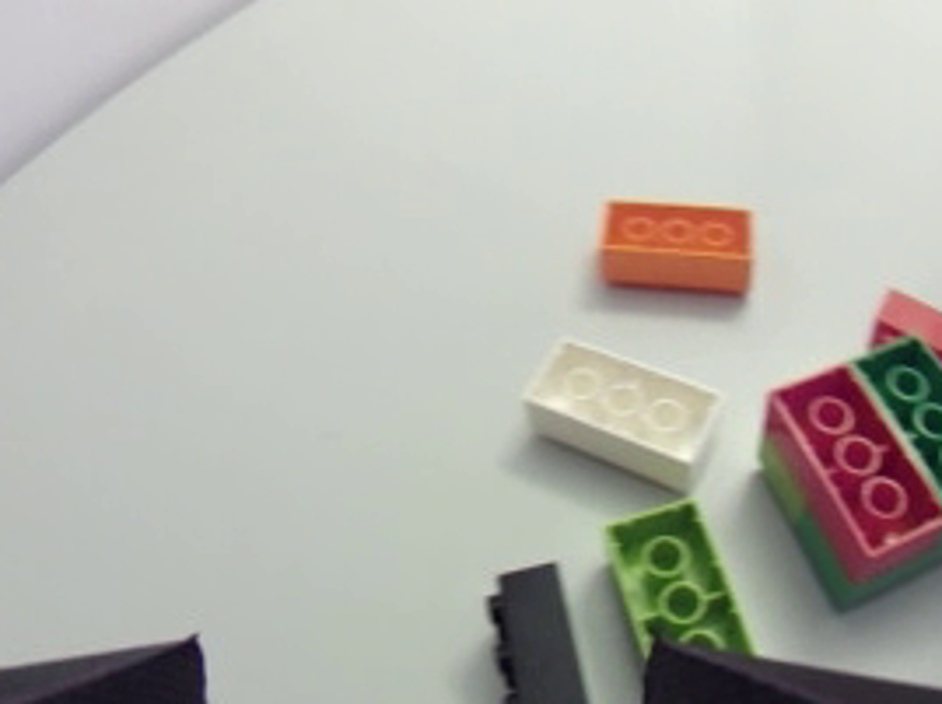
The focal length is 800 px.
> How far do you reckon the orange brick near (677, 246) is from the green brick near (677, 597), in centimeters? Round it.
about 15cm
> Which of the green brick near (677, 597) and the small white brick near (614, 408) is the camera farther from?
the small white brick
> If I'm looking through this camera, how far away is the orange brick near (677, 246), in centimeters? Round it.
about 30cm
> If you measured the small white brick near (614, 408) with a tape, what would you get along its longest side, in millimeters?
about 64mm
